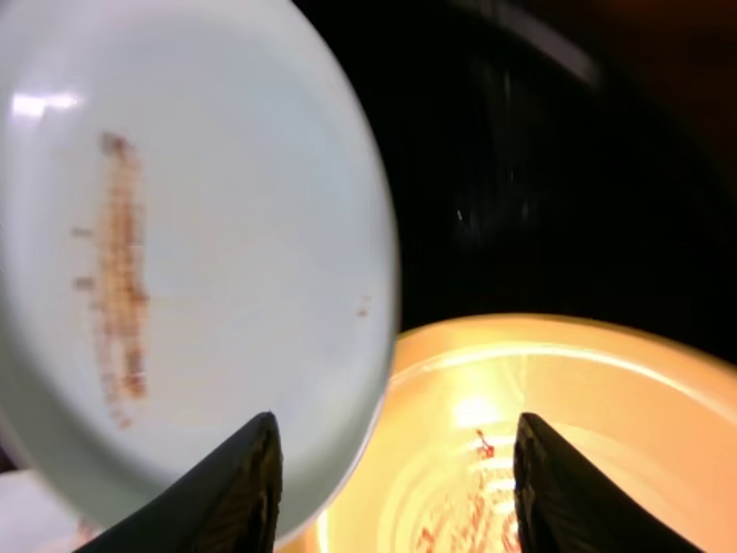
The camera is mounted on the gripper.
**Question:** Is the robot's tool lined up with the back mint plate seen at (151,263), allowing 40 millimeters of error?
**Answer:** No

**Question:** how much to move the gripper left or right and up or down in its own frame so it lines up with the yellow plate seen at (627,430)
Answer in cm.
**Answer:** 6.3 centimeters right, 2.2 centimeters down

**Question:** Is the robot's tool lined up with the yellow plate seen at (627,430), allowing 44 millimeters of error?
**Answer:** No

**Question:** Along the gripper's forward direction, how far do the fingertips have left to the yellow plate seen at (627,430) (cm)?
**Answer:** Approximately 3.2 centimeters

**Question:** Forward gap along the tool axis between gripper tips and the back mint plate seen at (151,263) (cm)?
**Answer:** Approximately 8.3 centimeters

